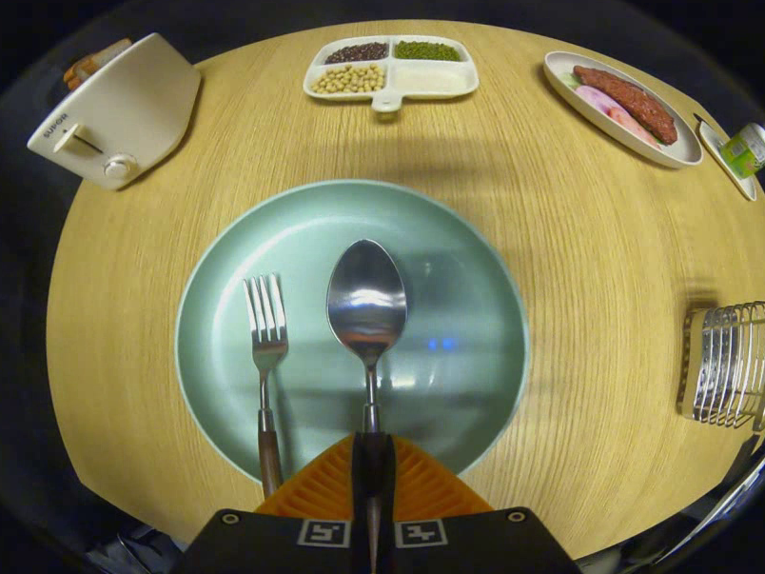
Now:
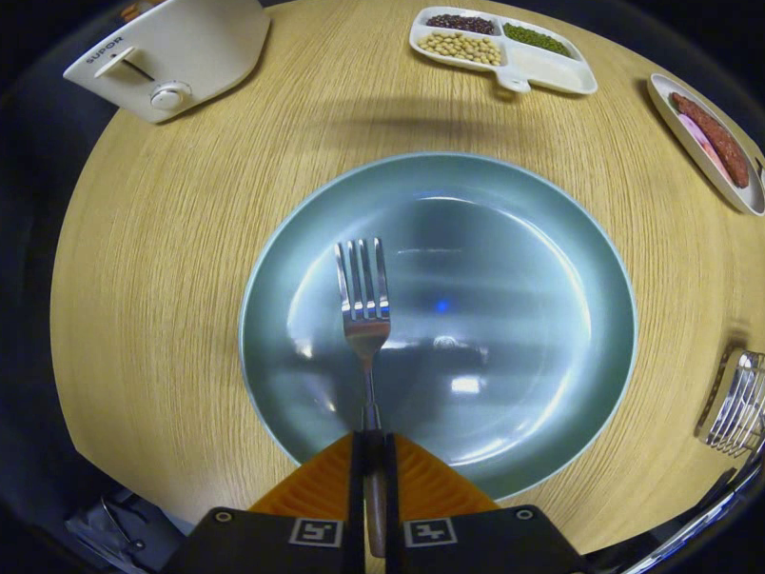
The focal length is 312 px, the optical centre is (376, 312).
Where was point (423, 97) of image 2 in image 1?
[315, 137]
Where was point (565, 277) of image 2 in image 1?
[452, 274]
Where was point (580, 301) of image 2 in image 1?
[473, 294]
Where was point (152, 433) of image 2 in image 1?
[136, 458]
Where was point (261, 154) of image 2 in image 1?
[192, 212]
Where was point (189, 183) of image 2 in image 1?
[143, 242]
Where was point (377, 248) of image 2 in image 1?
[275, 281]
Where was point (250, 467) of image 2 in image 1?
[213, 481]
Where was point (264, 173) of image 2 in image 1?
[195, 228]
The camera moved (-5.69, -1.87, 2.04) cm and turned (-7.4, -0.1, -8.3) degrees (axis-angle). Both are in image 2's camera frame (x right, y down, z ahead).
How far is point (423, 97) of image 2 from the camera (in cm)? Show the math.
Same point in image 1: (315, 137)
Lens distortion: too large to triangulate
Estimated depth ≈ 17.2 cm
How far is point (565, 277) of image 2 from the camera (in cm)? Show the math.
Same point in image 1: (452, 274)
Lens distortion: too large to triangulate
Estimated depth ≈ 15.1 cm
